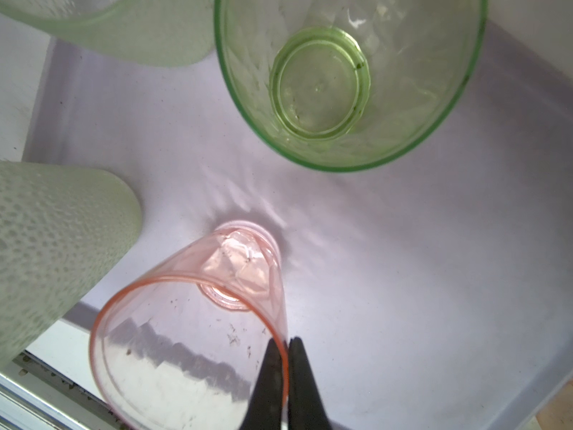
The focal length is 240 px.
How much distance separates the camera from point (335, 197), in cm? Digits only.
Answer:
15
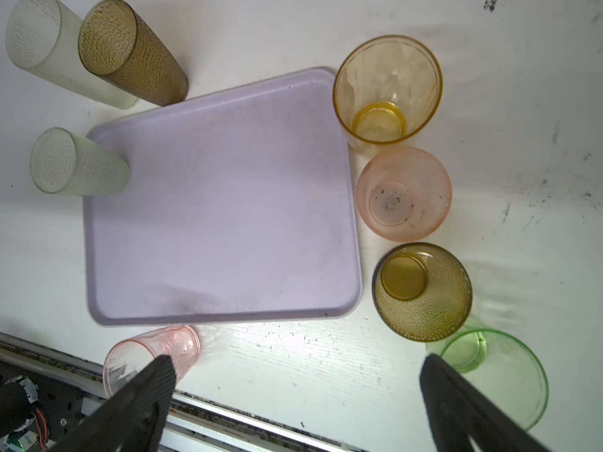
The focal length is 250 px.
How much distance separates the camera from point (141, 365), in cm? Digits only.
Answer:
31
